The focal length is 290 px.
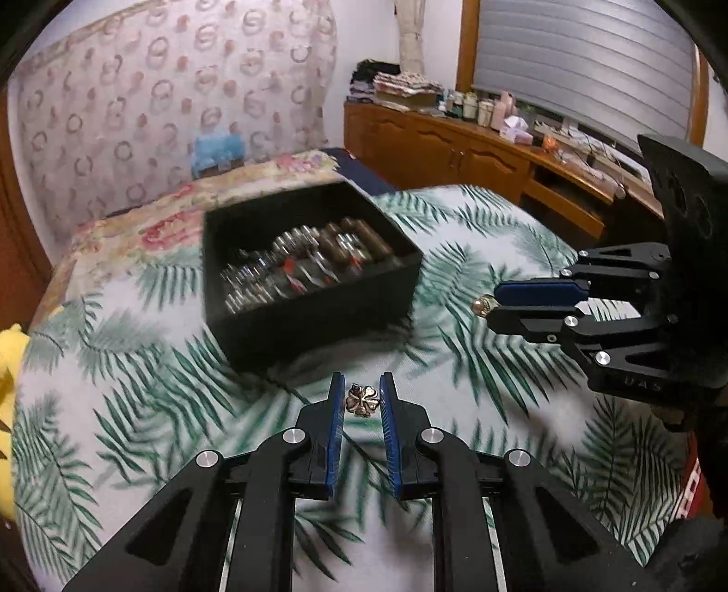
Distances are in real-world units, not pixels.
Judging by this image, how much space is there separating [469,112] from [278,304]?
5.993 feet

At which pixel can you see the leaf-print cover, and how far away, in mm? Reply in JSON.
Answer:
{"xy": [479, 412], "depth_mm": 155}

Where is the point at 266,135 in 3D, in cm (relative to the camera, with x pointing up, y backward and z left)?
(114.3, -169.9, 68.0)

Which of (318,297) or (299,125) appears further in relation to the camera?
(299,125)

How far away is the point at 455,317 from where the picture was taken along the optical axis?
8.24 inches

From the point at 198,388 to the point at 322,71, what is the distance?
2206 millimetres

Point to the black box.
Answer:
(313, 279)

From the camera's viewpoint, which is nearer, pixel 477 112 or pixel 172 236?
pixel 172 236

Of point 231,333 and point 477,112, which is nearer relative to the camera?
point 231,333

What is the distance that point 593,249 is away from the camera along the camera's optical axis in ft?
0.487

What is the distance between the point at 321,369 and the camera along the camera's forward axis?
17.2 centimetres

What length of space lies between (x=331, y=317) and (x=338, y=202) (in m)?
0.129

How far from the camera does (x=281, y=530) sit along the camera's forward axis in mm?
43

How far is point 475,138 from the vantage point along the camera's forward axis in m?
1.144

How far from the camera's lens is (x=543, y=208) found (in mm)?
1115

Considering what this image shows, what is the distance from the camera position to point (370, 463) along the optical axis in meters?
0.133

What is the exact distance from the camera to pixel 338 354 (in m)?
0.181

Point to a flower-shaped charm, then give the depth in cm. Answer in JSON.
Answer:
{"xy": [360, 401], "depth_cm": 12.3}

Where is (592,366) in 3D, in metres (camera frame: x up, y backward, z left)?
(-0.029, -0.092, -0.100)

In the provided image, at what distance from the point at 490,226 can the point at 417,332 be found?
0.202m
